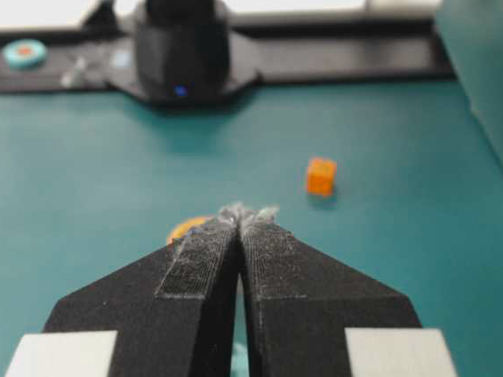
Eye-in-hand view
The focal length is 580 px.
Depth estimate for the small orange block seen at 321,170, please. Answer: Roughly 52 centimetres
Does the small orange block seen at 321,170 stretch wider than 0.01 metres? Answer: Yes
